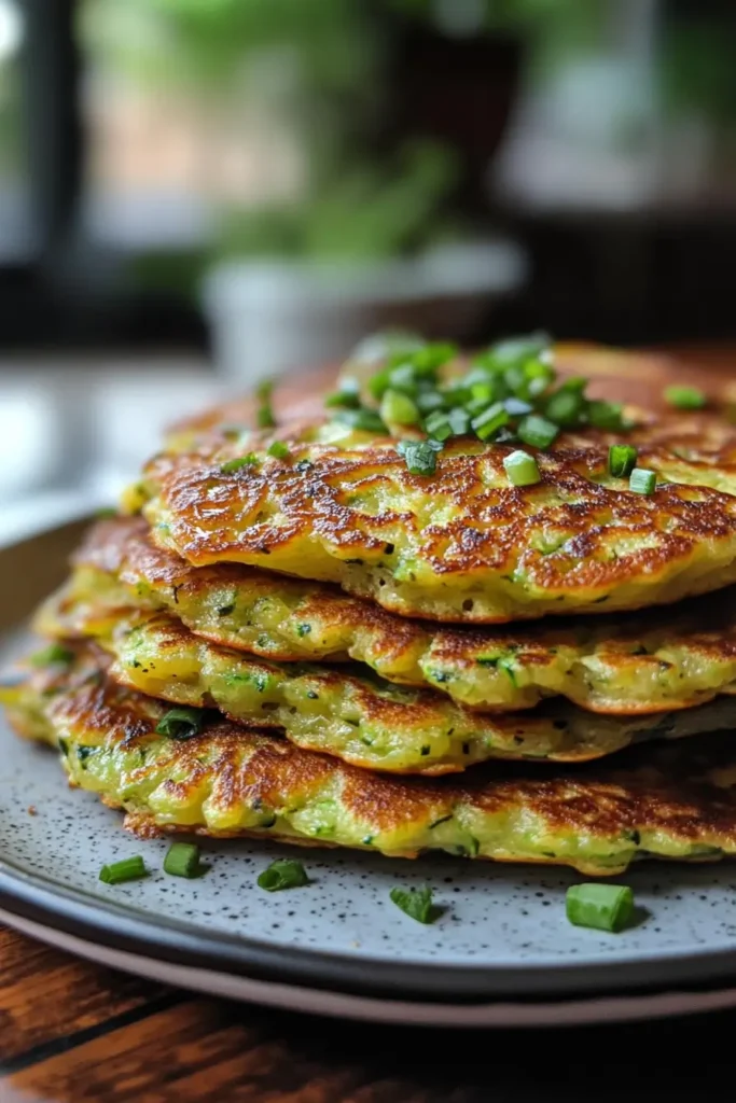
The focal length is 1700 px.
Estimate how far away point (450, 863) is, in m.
0.38
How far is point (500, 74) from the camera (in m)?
0.81
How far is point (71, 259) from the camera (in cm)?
84.6
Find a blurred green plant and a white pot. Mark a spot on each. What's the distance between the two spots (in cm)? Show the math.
Blurred green plant: pixel (355, 213), depth ≈ 76.6 cm
White pot: pixel (347, 305), depth ≈ 70.1 cm
Gap in the image plane ≈ 5.1 cm
Depth gap = 76.6 - 70.1 = 6.5 cm
Straight-line distance = sqrt(gap in the image plane^2 + depth gap^2) = sqrt(5.1^2 + 6.5^2) = 8.3 cm
